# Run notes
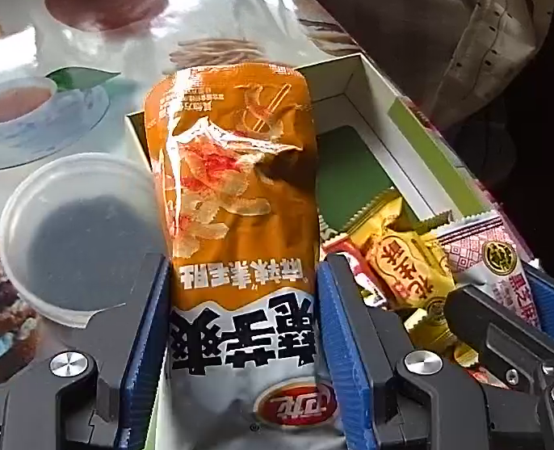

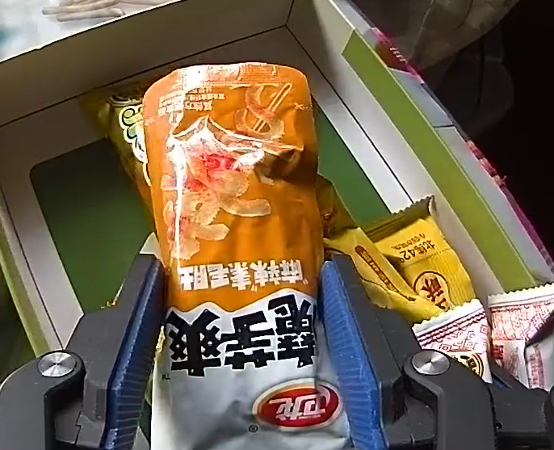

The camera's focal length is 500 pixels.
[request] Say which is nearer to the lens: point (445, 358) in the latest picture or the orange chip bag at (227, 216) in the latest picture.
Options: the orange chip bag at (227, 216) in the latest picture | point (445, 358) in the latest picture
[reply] point (445, 358) in the latest picture
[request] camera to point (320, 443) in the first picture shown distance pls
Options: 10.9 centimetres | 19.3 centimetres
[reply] 10.9 centimetres
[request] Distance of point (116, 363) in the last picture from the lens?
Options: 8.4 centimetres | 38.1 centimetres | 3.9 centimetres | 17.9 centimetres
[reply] 8.4 centimetres
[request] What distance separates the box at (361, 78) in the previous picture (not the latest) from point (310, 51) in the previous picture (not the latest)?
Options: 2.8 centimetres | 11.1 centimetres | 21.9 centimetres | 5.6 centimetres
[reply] 5.6 centimetres
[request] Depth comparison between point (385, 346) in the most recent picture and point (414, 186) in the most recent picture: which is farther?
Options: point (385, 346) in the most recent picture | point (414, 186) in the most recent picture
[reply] point (414, 186) in the most recent picture
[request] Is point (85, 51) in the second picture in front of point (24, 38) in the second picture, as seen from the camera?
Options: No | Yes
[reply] Yes
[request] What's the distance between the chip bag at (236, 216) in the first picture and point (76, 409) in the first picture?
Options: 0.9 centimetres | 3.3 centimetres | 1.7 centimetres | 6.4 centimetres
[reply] 6.4 centimetres
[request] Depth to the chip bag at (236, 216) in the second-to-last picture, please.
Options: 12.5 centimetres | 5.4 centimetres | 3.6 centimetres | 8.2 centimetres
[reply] 12.5 centimetres
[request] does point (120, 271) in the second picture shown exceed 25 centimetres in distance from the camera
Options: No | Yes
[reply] No
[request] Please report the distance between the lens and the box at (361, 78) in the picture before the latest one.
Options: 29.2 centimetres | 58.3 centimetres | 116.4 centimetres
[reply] 29.2 centimetres
